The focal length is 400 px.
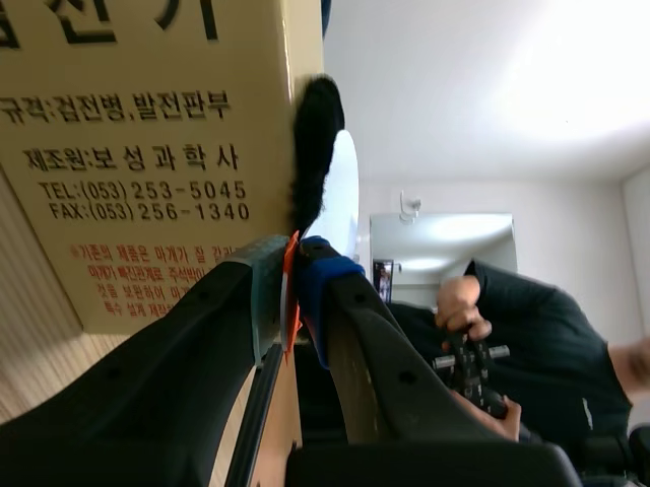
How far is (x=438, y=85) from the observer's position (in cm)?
150.0

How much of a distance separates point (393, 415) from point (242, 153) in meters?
0.09

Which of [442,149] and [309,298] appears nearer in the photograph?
[309,298]

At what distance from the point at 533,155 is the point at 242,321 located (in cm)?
224.2

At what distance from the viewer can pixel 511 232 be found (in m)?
2.36

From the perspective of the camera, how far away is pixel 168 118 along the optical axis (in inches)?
4.57

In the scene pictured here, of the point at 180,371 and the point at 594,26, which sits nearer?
the point at 180,371

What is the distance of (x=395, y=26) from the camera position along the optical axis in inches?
47.86

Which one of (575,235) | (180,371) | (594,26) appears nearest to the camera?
(180,371)

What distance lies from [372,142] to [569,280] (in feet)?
4.55

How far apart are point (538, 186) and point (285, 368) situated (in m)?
2.23

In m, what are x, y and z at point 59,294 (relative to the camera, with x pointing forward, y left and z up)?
(0.157, 0.109, -0.021)

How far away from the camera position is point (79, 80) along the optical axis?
112 mm

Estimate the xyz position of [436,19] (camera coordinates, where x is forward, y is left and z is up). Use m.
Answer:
(1.181, -0.315, 0.666)

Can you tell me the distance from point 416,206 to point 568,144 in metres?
0.87

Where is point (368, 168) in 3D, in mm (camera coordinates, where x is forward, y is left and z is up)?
(2268, -209, 413)

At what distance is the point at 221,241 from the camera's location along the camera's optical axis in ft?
0.45

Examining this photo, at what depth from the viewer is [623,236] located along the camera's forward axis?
2242mm

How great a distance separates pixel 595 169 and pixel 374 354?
255.6 centimetres

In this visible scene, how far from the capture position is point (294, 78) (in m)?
0.11

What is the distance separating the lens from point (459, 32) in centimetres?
122.9

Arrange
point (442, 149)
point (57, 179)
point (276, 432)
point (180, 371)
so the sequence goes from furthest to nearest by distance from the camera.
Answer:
1. point (442, 149)
2. point (276, 432)
3. point (57, 179)
4. point (180, 371)

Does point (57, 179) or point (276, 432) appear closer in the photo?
point (57, 179)
